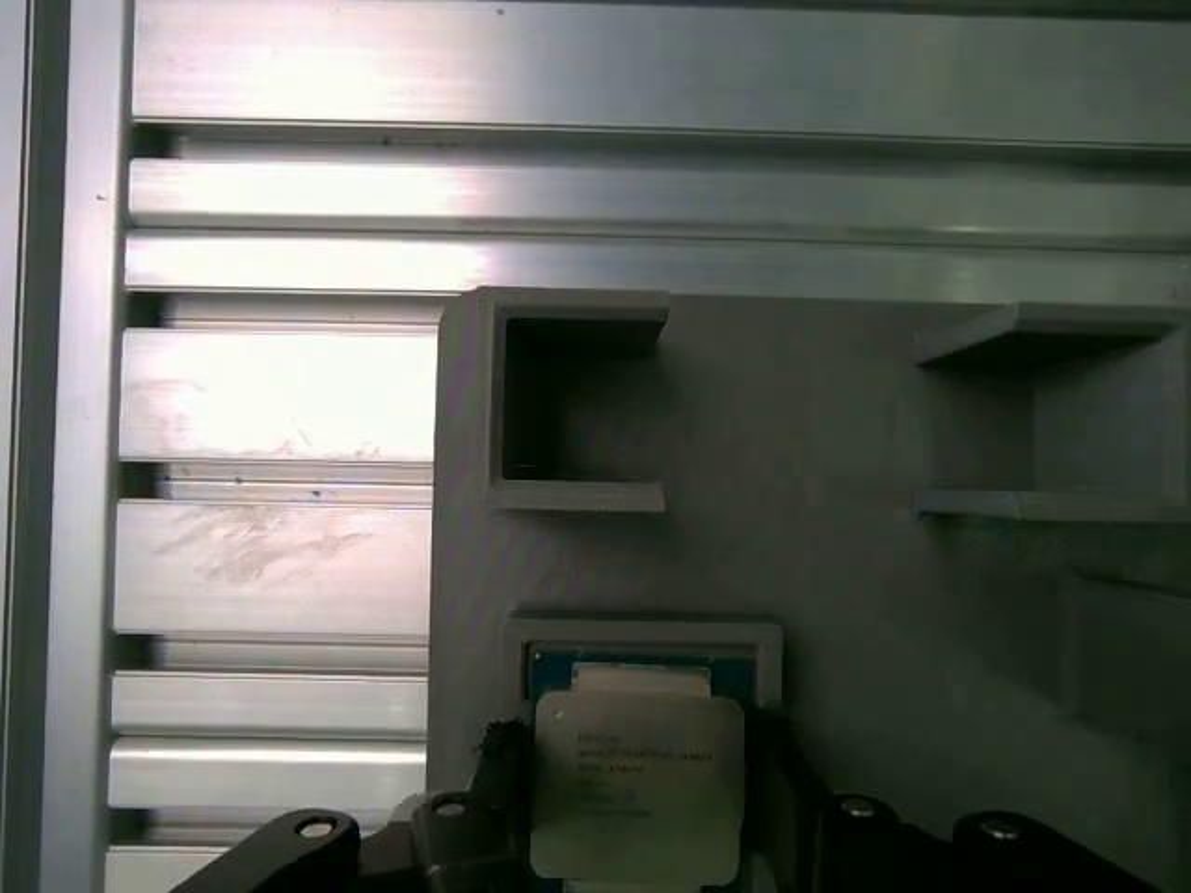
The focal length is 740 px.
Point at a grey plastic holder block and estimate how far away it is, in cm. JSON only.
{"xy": [551, 343], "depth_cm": 14.9}
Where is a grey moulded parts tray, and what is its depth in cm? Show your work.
Pixel: (704, 456)
Endpoints: (433, 576), (1069, 596)
Apparent size = √((1069 - 433)² + (596 - 576)²) = 636 px
Actual size ≈ 14.3 cm
Distance = focal length × actual size / apparent size = 740 × 14.3 / 636 = 16.6 cm
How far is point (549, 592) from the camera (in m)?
0.16
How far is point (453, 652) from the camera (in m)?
0.16
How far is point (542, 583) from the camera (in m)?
0.16
